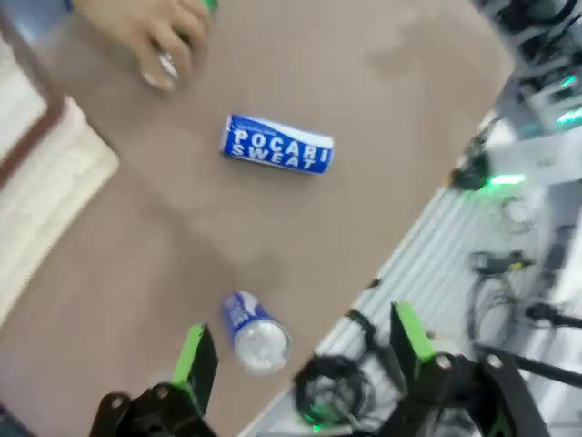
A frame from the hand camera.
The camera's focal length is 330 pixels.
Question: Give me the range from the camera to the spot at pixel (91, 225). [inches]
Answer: About 13.9 inches.

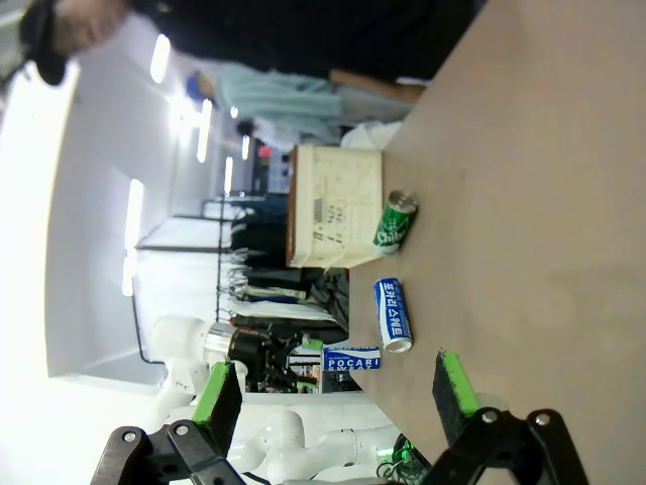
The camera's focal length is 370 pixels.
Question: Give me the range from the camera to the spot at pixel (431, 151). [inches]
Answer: About 22.3 inches.

